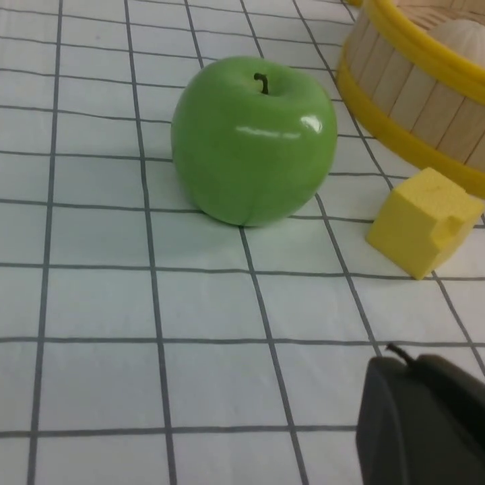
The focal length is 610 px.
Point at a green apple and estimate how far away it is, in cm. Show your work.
Pixel: (254, 122)
Endpoints: (225, 222), (277, 64)
Size in pixels = √((277 - 225)² + (222 - 64)²) = 166 px
Physical size ≈ 7.7 cm
Distance from the camera = focal length · physical size / size in pixels = 610 · 7.7 / 166 = 28.3 cm
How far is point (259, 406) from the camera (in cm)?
23.6
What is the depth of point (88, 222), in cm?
28.9
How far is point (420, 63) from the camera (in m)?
0.34
